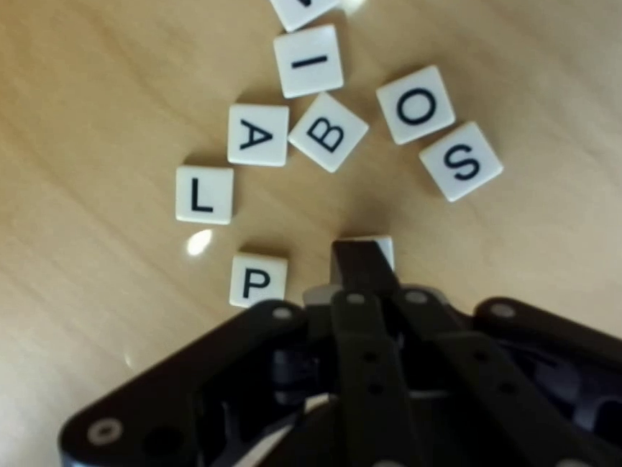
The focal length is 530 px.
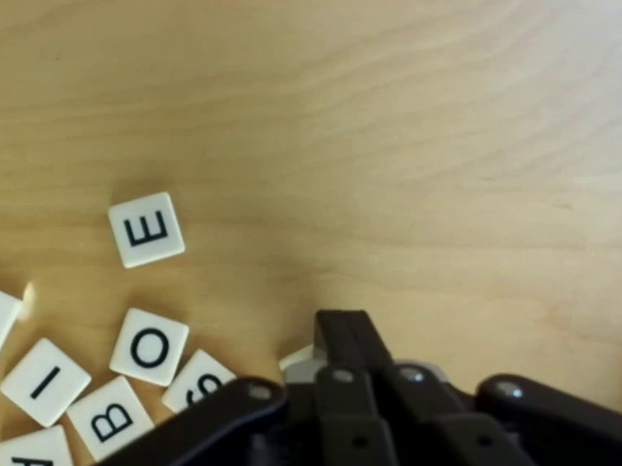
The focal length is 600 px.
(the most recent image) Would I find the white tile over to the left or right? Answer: left
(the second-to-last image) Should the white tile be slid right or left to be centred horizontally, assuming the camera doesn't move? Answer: left
